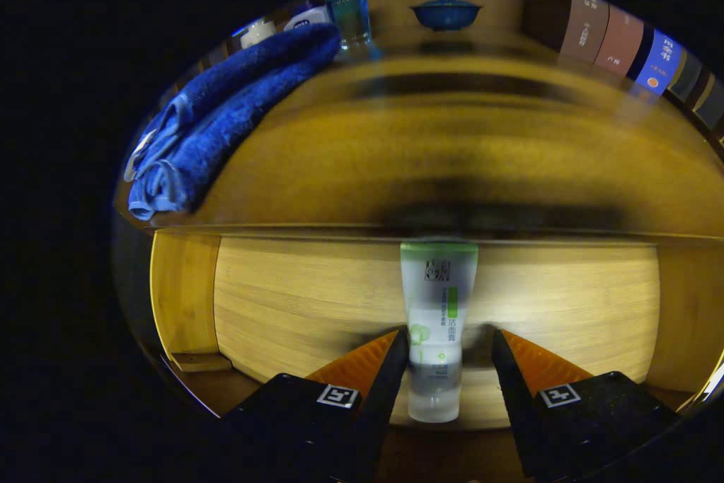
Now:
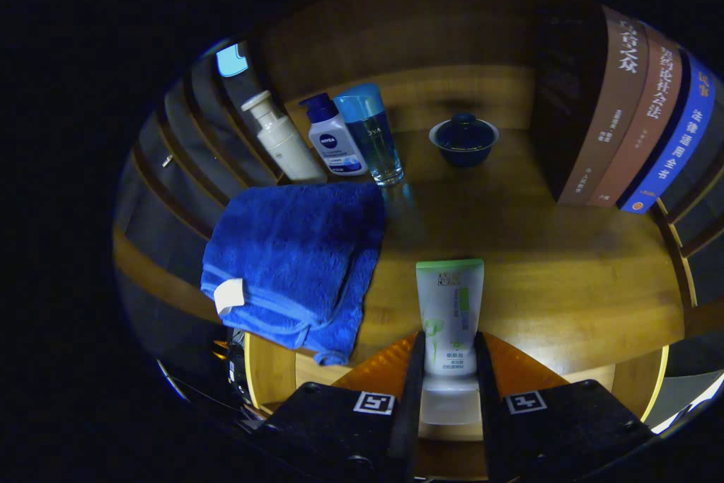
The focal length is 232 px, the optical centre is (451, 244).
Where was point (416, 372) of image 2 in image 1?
on the gripper
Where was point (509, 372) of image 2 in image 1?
on the gripper
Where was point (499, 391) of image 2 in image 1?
on the gripper
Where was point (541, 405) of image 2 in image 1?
on the gripper
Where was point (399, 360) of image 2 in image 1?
on the gripper
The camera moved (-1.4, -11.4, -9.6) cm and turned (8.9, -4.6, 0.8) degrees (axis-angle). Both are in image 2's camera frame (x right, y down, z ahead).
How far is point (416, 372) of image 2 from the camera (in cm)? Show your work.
Same point in image 1: it moves with the camera, so can't triangulate
Estimated depth ≈ 8.8 cm
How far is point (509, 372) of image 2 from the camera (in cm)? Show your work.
Same point in image 1: it moves with the camera, so can't triangulate
Estimated depth ≈ 8.5 cm
